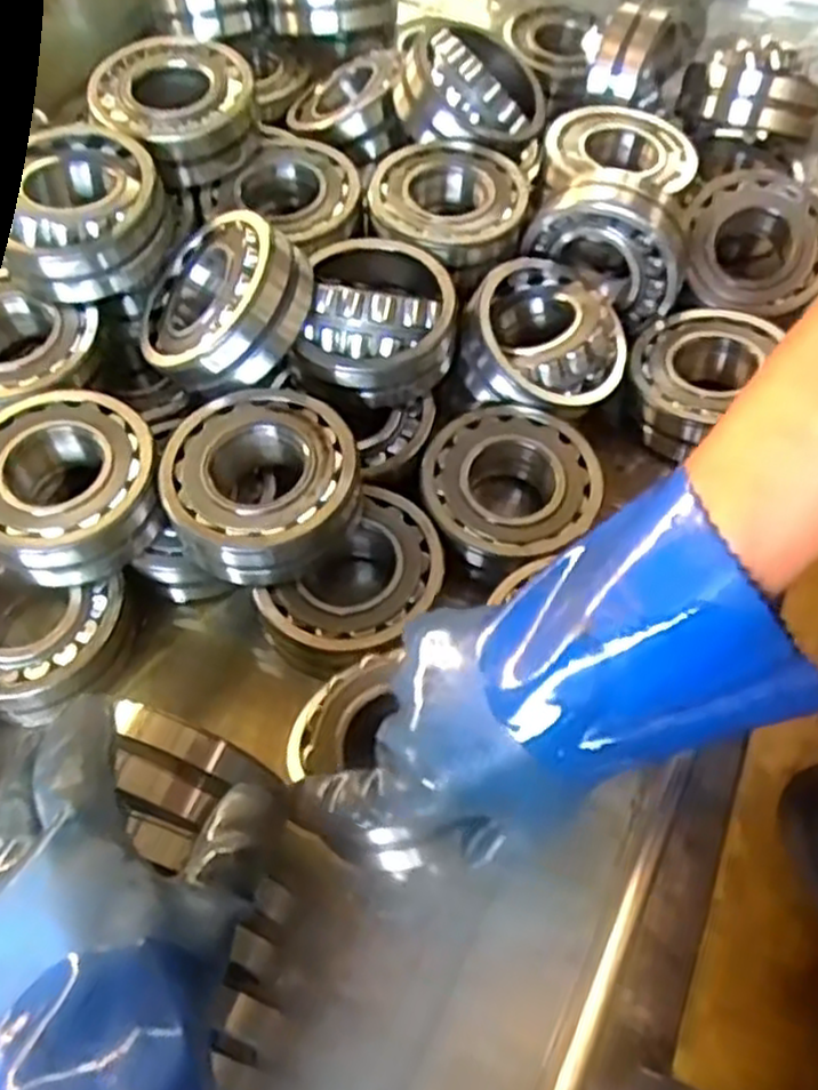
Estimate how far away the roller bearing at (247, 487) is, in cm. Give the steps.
Endpoints: (158, 487), (360, 487)
Real size ≈ 12.4 cm
Size in pixels = 360 - 158 = 202 px
Focal length ≈ 870 px
Depth = focal length * real size / size in pixels = 870 * 12.4 / 202 = 53.4 cm
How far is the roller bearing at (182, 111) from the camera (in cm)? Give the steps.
Endpoints: (88, 109), (257, 109)
Real size ≈ 12.6 cm
Size in pixels = 257 - 88 = 169 px
Depth = focal length * real size / size in pixels = 870 * 12.6 / 169 = 64.9 cm
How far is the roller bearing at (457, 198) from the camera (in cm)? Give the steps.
Endpoints: (365, 201), (528, 201)
Real size ≈ 12.1 cm
Size in pixels = 528 - 365 = 163 px
Depth = focal length * real size / size in pixels = 870 * 12.1 / 163 = 64.6 cm
